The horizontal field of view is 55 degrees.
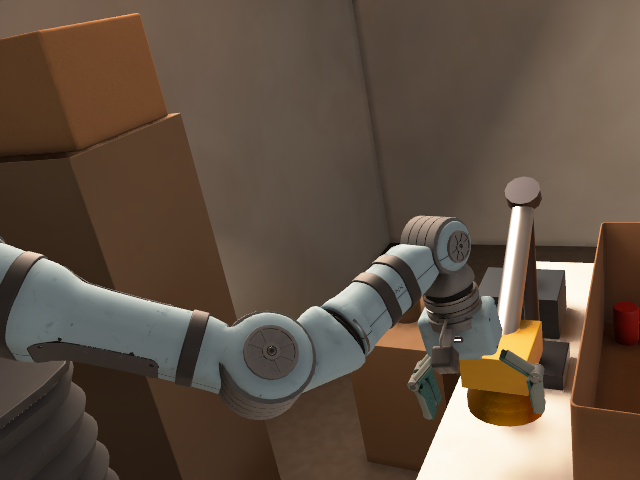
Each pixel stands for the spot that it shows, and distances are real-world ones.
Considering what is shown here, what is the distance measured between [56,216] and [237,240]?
132.4cm

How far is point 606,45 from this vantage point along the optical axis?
2.73 m

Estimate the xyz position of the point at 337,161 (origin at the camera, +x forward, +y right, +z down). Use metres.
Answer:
(3.028, 0.087, -0.389)

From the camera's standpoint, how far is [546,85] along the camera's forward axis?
9.537 ft

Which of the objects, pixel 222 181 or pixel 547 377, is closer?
pixel 547 377

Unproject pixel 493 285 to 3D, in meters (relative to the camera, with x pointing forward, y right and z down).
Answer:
(1.276, 0.362, 0.095)

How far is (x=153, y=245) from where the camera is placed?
1069 mm

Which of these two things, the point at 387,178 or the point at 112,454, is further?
the point at 387,178

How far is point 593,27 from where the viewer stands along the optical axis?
2720 millimetres

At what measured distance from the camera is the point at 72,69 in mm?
926

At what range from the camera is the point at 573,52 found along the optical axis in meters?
2.80

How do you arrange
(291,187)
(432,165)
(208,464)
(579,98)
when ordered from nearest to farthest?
(208,464), (291,187), (579,98), (432,165)

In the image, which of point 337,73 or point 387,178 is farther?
point 387,178

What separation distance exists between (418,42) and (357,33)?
1.098 ft

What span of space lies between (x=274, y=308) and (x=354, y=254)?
804mm

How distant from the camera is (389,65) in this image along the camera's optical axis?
10.507 feet

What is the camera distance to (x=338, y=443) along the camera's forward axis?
2142mm

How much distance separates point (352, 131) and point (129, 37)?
7.268 feet

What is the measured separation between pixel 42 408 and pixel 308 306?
2114 millimetres

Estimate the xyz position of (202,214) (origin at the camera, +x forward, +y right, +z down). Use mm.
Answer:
(1185, -228, -49)

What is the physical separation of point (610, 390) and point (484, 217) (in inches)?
92.33

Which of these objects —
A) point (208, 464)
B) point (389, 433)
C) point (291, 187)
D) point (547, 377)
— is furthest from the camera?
point (291, 187)

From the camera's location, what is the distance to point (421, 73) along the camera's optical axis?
3146 mm
